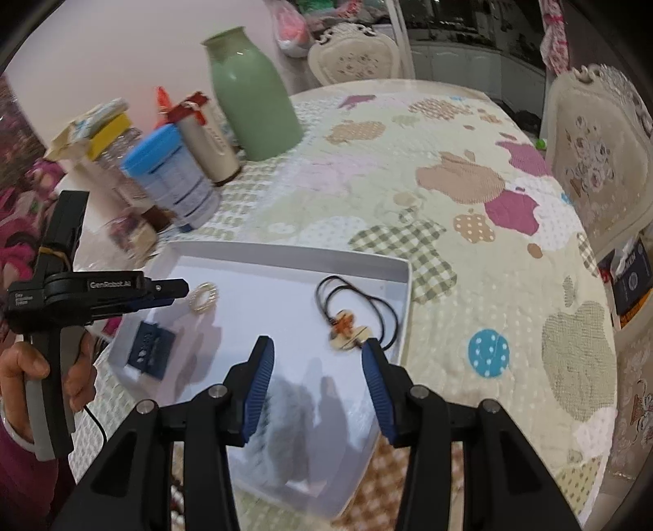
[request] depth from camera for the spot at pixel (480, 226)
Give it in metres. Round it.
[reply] 0.22 m.
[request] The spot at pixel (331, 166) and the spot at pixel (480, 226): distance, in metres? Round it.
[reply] 0.23 m.
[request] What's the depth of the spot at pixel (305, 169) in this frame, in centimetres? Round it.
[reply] 37 cm.
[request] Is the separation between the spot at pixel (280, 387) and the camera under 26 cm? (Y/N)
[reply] Y.
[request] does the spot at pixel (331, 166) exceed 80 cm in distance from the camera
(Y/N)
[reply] N.
